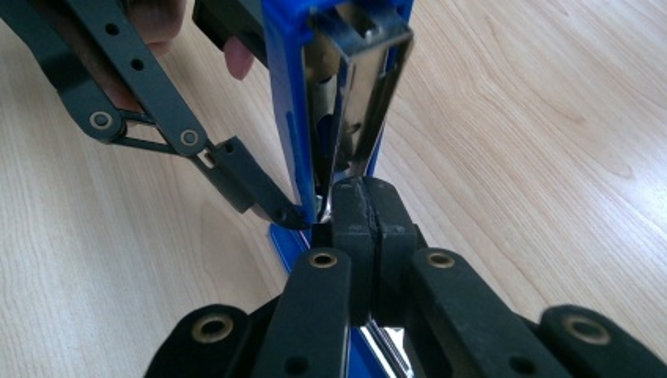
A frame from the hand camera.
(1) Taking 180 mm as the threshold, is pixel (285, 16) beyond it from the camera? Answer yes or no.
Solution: no
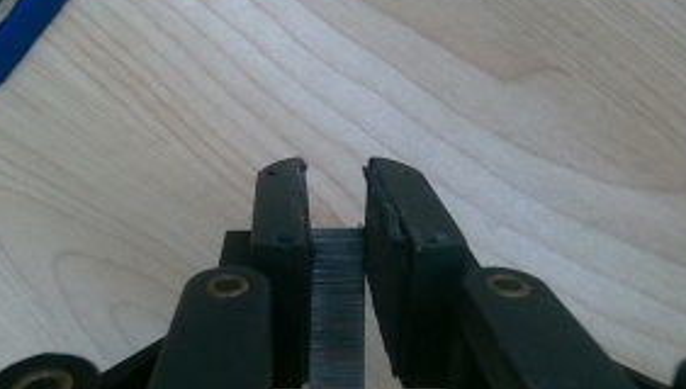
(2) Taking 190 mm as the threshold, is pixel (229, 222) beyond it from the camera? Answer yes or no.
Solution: no
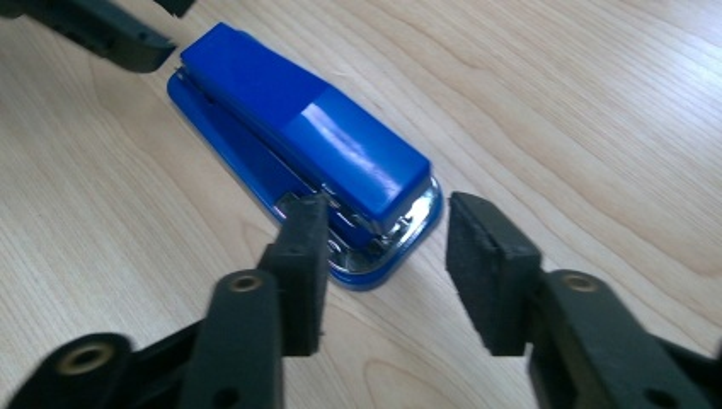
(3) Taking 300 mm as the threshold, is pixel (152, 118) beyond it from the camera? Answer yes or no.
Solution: no
